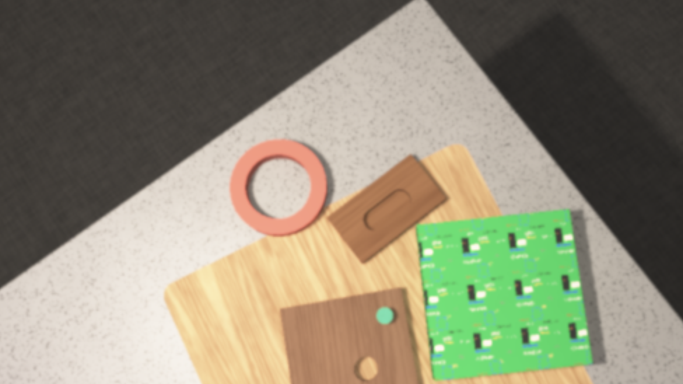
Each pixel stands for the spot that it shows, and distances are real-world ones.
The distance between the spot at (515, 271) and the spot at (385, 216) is 6.4 inches.
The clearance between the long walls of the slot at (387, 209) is 1.0 inches.
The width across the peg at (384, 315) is 0.7 inches.
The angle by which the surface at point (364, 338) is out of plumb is 90 deg.
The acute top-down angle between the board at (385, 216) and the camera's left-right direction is 37 deg.
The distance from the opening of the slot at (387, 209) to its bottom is 0.4 inches.
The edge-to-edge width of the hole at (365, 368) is 1.0 inches.
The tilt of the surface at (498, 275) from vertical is 90 deg.
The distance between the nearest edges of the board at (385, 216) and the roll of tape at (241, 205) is 0.4 inches.
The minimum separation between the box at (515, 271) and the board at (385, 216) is 0.2 inches.
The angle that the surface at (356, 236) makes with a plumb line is 90 deg.
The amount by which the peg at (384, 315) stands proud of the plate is 0.6 inches.
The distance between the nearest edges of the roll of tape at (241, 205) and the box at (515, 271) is 4.4 inches.
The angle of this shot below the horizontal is 80 deg.
